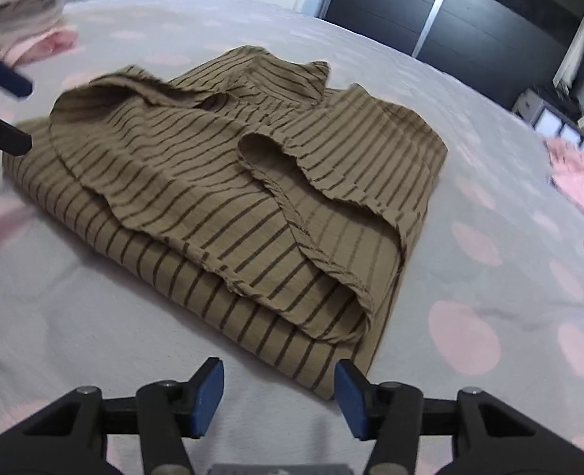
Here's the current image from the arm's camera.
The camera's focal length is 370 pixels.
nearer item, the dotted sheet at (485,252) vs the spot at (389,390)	The spot at (389,390)
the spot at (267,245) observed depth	21 centimetres
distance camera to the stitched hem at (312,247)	22 centimetres
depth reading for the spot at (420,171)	36 centimetres
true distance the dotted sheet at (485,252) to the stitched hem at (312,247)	24 centimetres
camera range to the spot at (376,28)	214 centimetres
